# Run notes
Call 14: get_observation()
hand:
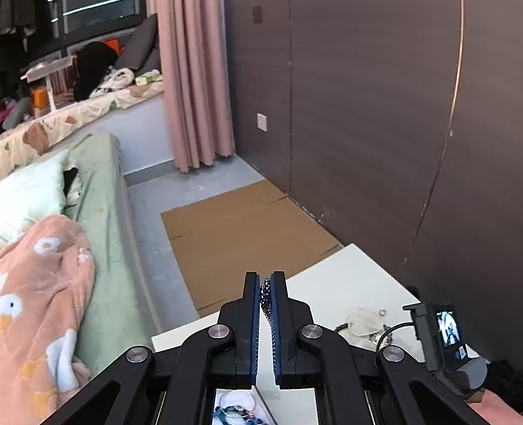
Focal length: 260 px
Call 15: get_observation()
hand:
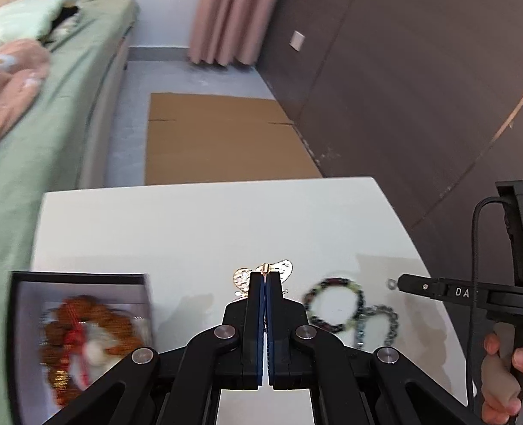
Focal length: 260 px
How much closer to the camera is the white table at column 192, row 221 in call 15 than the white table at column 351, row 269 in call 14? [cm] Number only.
23.7

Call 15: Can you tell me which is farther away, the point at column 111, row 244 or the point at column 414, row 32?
point at column 414, row 32

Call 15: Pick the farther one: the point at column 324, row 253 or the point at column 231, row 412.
point at column 324, row 253

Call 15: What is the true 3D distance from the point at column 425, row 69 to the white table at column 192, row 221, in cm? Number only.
73.3

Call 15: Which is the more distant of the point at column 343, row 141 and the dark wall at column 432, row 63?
point at column 343, row 141

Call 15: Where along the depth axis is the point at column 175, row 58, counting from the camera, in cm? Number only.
138.2

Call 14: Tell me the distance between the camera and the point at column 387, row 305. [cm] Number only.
41.3

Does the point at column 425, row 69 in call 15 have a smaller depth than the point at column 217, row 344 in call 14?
No.

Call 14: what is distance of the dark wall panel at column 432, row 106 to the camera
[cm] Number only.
56.7

